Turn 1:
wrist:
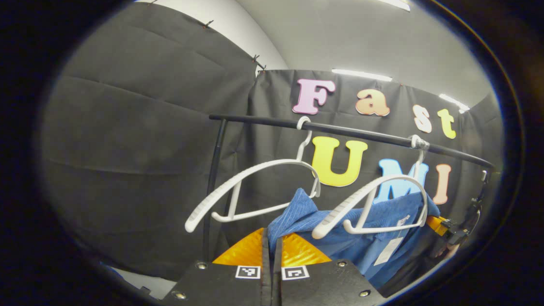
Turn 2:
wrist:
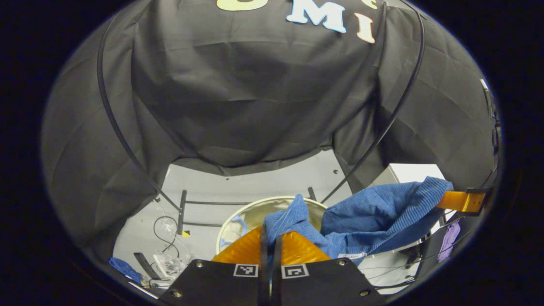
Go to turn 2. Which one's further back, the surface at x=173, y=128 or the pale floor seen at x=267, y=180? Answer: The pale floor seen at x=267, y=180.
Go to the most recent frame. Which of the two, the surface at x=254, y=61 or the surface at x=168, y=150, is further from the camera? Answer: The surface at x=168, y=150.
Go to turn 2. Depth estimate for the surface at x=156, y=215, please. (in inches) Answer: About 28.9 inches.
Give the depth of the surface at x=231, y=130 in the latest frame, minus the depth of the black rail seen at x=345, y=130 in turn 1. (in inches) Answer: 28.0 inches.
